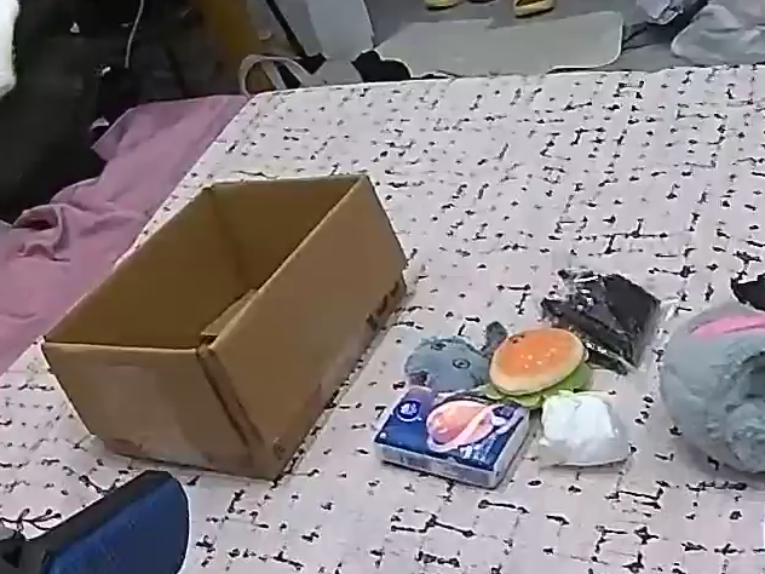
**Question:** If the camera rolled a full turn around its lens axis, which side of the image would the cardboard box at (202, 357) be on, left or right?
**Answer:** Left.

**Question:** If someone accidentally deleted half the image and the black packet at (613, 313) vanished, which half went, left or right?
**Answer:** Right.

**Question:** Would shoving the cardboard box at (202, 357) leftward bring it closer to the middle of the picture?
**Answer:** No.

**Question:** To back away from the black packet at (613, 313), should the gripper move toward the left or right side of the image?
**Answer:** Left.

